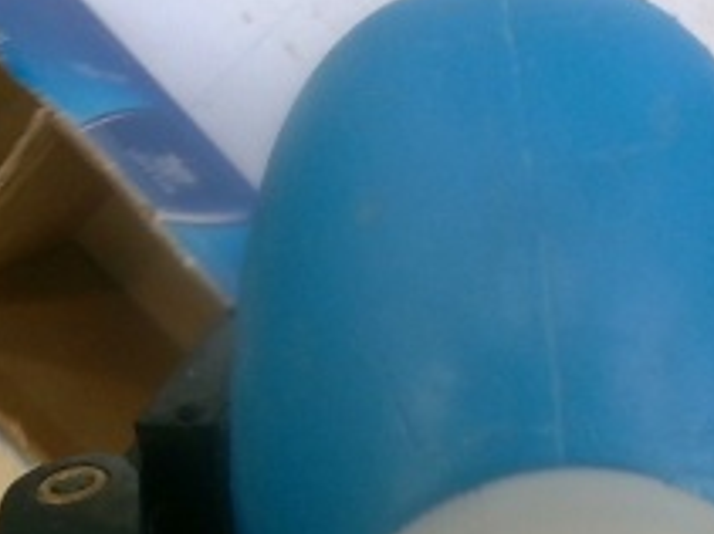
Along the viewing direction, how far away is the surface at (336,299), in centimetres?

Its depth is about 7.2cm.

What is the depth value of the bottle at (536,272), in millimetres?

The bottle at (536,272) sits about 67mm away.

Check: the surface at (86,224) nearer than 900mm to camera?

Yep.

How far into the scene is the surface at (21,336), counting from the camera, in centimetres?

About 31.7cm.

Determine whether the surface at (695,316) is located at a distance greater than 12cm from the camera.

Nope.

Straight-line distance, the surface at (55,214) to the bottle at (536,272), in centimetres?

About 32.0cm apart.

